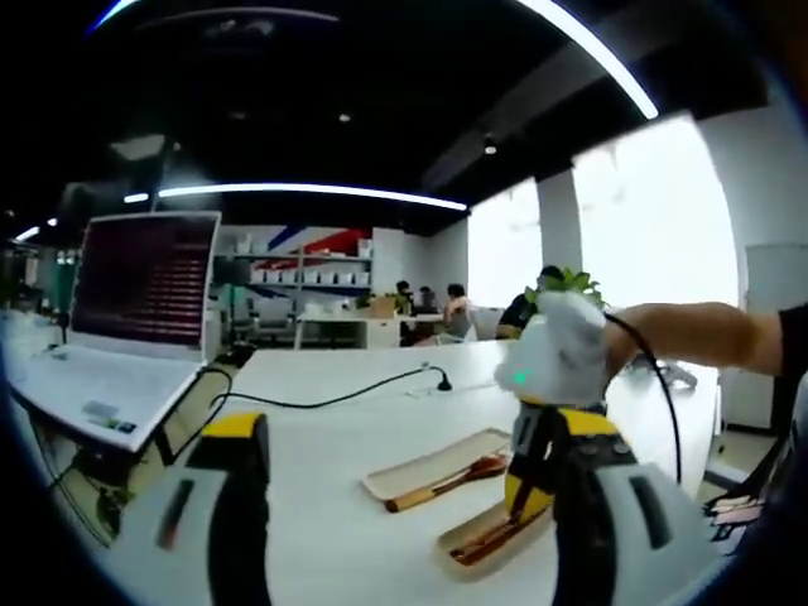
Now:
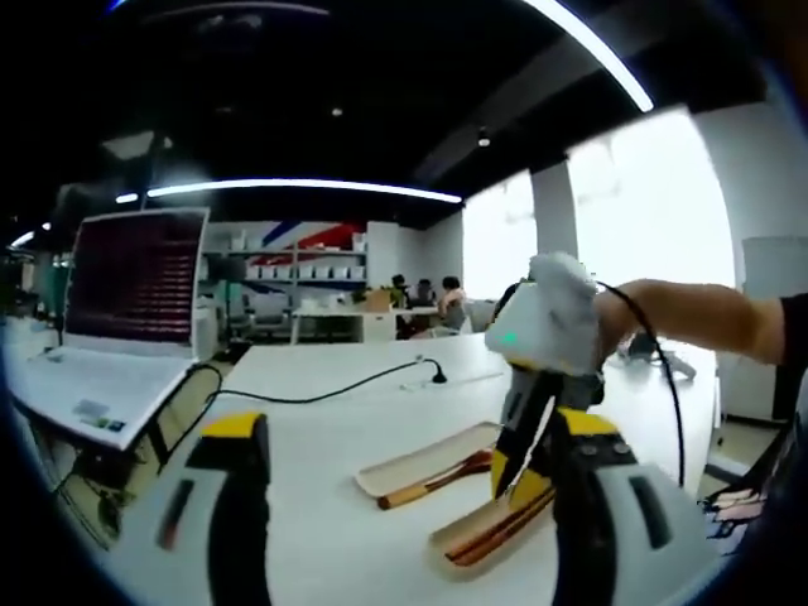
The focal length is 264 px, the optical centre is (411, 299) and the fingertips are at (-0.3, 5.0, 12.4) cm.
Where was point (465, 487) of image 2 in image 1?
[471, 492]
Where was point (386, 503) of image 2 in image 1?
[394, 506]
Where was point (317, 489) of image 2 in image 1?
[324, 491]
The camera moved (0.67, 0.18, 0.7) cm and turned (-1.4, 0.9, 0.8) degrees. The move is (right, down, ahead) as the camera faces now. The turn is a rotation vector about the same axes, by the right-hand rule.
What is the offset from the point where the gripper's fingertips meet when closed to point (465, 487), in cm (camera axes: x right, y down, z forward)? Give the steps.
Match in image 1: (471, 492)
Lens distortion: too large to triangulate
Estimated depth ≈ 24.1 cm
Right of the camera ≈ 6.1 cm
Down from the camera ≈ 21.4 cm
Offset = (right, down, depth) - fingertips = (6.1, 21.4, 24.1) - (-0.3, 5.0, 12.4) = (6.4, 16.4, 11.7) cm
Between the fingers? no
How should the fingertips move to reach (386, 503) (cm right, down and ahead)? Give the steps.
Match in image 1: (394, 506)
Lens distortion: too large to triangulate
Estimated depth ≈ 21.4 cm
Right of the camera ≈ -2.6 cm
Down from the camera ≈ 21.1 cm
Offset = (right, down, depth) - fingertips = (-2.6, 21.1, 21.4) - (-0.3, 5.0, 12.4) = (-2.3, 16.1, 9.0) cm
Between the fingers? no
